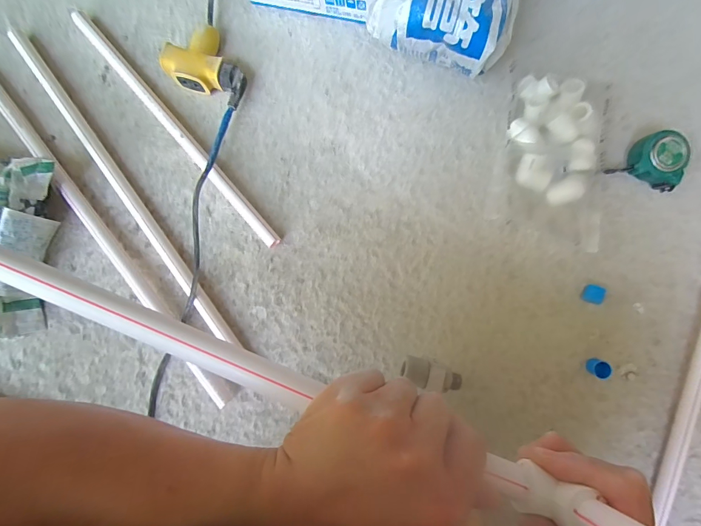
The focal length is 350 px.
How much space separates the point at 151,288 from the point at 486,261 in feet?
1.54

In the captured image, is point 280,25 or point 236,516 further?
point 280,25

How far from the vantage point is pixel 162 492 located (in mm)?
182

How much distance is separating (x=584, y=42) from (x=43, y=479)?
0.73 metres

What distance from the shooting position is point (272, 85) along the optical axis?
53.3 cm

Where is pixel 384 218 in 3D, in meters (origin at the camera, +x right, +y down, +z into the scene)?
(0.049, -0.064, 0.503)

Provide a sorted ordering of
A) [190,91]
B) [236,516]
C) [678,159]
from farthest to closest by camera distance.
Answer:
[190,91] > [678,159] > [236,516]

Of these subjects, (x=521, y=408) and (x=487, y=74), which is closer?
(x=521, y=408)

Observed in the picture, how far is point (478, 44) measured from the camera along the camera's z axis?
0.40 metres

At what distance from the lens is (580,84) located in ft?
1.52

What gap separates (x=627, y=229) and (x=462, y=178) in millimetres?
239

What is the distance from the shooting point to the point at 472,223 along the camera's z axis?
49.4 centimetres

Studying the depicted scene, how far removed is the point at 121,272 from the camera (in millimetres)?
503

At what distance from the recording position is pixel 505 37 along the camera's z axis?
1.377 feet

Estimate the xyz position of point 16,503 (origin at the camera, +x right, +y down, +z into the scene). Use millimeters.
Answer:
(-156, 113, 168)

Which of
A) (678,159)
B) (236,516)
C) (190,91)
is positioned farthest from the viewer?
(190,91)

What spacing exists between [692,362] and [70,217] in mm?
876

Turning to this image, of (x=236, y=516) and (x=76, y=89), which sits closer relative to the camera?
(x=236, y=516)

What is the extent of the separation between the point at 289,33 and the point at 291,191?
242 millimetres

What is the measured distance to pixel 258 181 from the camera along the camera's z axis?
517 millimetres

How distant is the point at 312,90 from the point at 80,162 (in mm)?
352

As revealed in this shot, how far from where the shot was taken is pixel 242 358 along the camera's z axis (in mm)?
220

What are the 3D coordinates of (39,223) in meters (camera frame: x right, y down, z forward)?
(-0.421, -0.053, 0.496)
